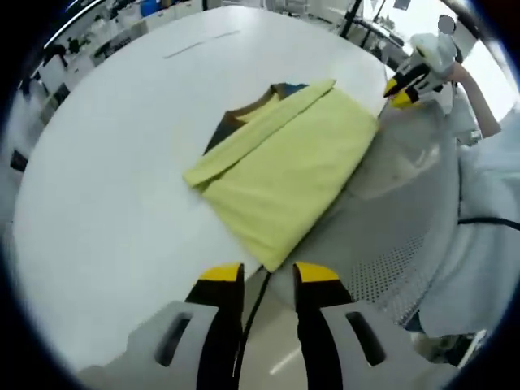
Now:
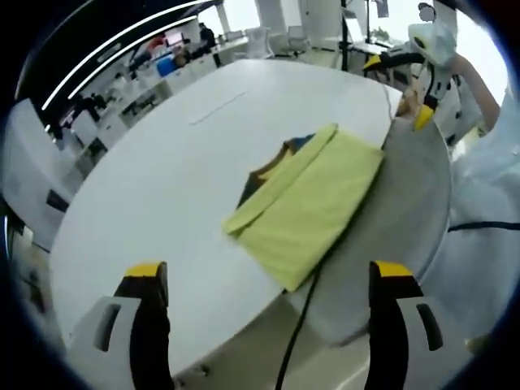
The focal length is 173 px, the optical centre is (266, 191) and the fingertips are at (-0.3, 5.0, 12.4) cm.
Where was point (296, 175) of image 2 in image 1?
[282, 124]
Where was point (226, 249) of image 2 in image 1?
[187, 203]
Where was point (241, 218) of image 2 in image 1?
[208, 168]
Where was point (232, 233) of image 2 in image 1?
[195, 185]
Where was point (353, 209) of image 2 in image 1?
[348, 174]
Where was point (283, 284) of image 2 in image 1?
[258, 258]
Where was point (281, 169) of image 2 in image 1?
[264, 114]
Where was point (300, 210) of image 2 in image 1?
[284, 166]
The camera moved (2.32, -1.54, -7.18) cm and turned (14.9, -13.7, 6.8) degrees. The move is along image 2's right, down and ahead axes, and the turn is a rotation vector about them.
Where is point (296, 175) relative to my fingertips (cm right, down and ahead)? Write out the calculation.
Match in image 1: (282, 124)
Lens distortion: small
With the camera's turn undone = (282, 124) rotated by (-14.9, 13.7, -6.8) degrees = (318, 166)
Parallax in x = 318 - 296 = 22 px
Pixels from centre = 318 - 266 = 52 px
Depth = (focal length · move right - pixels from centre · move ahead) / parallax = (173 · 2.32 - 52 · (-7.18)) / 22 = (401.36 - (-373.36)) / 22 = 774.72 / 22 = 35.2 cm
Right of the camera = (x - centre x) · depth / focal length = (296 - 266) · 35.2 / 173 = 6.1 cm
Down from the camera = (y - centre y) · depth / focal length = (175 - 191) · 35.2 / 173 = -3.3 cm
Offset = (right, down, depth) - fingertips = (6.1, -3.3, 35.2) - (-0.3, 5.0, 12.4) = (6.4, -8.3, 22.8) cm
If I closed now, would that point be between the fingertips? no
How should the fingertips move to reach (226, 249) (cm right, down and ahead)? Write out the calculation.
Match in image 1: (187, 203)
Lens distortion: small
With the camera's turn undone = (187, 203) rotated by (-14.9, 13.7, -6.8) degrees = (234, 254)
Parallax in x = 234 - 226 = 8 px, too small to triangulate
Estimated depth ≈ 29.7 cm
Right of the camera ≈ -7.4 cm
Down from the camera ≈ 10.6 cm
Offset = (right, down, depth) - fingertips = (-7.4, 10.6, 29.7) - (-0.3, 5.0, 12.4) = (-7.1, 5.6, 17.3) cm
If I closed now, would that point be between the fingertips? no
